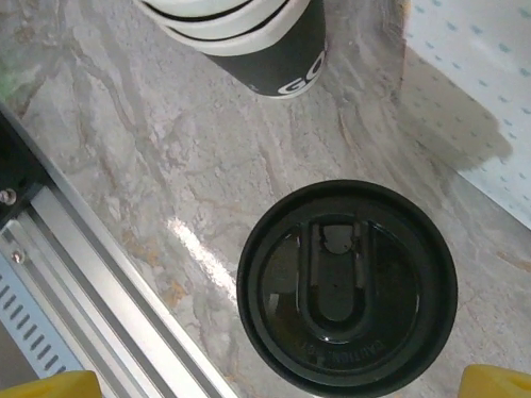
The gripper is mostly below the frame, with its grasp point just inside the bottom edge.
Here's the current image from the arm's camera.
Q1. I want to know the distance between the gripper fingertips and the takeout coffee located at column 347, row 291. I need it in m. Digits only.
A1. 0.068

